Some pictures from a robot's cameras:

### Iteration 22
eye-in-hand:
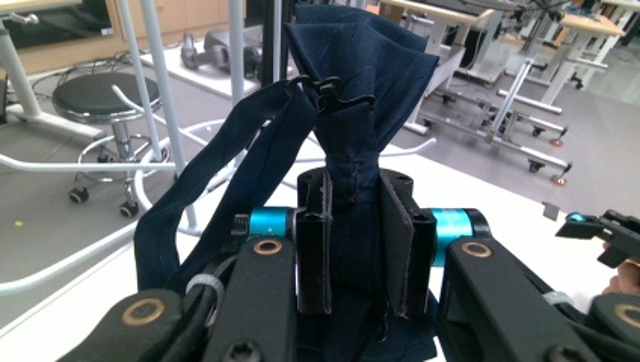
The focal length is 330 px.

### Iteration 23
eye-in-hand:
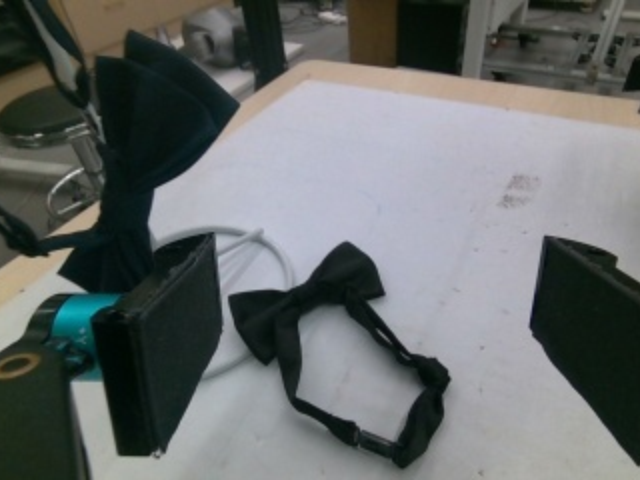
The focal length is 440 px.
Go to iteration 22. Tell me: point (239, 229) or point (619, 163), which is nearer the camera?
point (239, 229)


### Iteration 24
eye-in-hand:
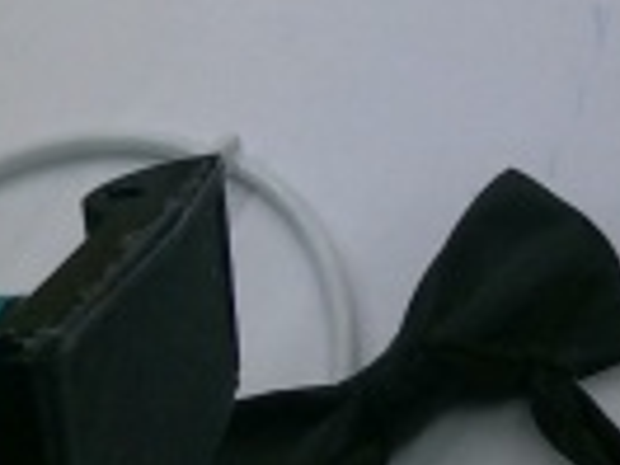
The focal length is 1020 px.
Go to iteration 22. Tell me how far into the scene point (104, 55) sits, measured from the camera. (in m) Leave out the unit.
2.24

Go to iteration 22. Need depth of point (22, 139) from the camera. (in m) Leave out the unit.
1.46

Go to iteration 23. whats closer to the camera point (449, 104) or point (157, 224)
point (157, 224)

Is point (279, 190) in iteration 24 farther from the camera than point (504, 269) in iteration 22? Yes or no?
Yes

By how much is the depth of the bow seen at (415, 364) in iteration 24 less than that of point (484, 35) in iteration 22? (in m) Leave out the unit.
2.79

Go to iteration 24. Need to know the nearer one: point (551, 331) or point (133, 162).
point (551, 331)

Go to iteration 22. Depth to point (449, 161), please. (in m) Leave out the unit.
1.85

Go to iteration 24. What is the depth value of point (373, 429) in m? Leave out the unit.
0.19

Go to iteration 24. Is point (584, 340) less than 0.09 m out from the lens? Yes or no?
No

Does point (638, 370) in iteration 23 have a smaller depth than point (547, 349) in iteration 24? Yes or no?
Yes

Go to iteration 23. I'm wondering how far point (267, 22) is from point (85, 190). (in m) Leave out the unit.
0.80

